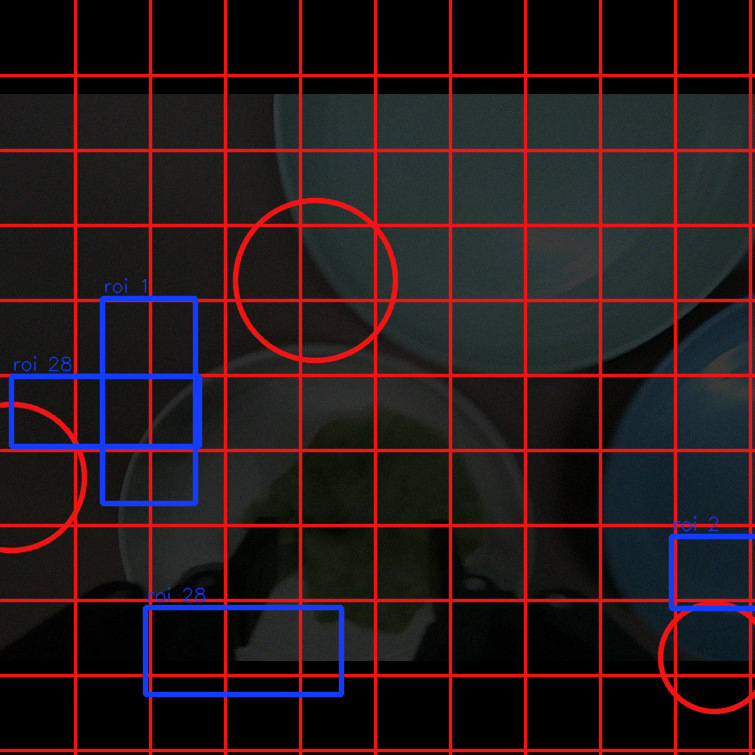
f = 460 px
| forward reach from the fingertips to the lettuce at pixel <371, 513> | 6.1 centimeters |
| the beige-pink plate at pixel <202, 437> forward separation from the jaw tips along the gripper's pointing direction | 5.8 centimeters |
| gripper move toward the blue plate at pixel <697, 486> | 16.2 centimeters right, 0.8 centimeters up, 5.5 centimeters forward |
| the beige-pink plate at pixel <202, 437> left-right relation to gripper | left |
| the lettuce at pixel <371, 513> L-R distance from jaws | 0.5 centimeters right |
